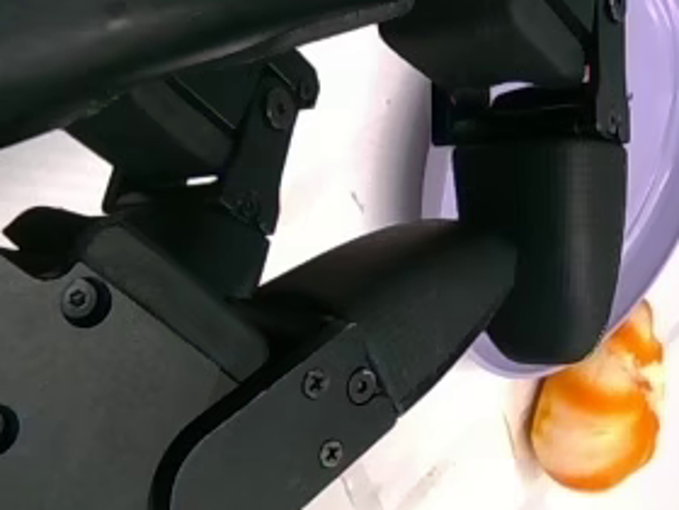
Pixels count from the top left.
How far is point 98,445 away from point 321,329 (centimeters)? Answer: 2.6 cm or so.
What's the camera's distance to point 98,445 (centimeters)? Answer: Close to 8.6 cm.
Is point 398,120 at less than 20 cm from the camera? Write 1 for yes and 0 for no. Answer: 0
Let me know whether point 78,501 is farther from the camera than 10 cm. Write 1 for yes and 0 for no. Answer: 0
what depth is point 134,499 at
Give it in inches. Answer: That's 3.5 in.
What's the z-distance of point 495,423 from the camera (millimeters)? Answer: Estimated at 469 mm.
